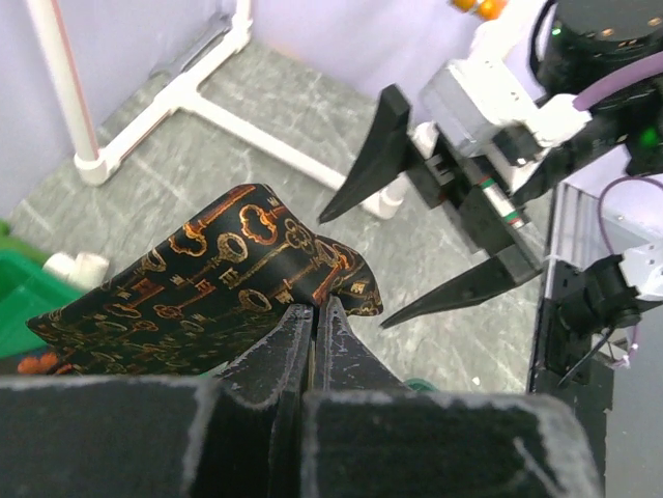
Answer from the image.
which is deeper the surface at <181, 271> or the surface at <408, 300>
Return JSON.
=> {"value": "surface at <408, 300>"}
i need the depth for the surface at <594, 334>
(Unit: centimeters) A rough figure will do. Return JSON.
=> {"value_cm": 65}
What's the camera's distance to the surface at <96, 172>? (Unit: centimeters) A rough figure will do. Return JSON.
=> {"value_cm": 58}
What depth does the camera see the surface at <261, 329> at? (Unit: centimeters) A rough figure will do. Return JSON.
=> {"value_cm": 15}
